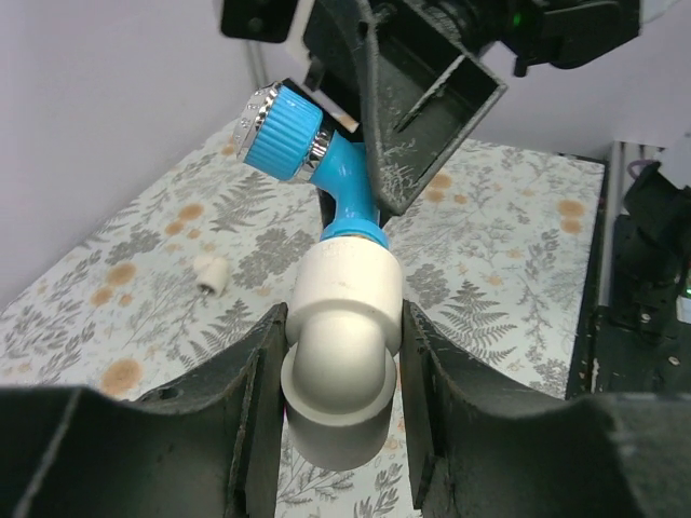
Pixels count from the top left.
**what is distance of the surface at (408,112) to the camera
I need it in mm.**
175 mm

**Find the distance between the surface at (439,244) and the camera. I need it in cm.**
60.2 cm

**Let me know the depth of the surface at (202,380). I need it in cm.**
8.4 cm

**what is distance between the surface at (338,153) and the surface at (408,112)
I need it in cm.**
3.5 cm

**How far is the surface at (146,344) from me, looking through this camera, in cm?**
52.2 cm

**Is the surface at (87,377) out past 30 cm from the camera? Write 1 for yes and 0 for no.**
1

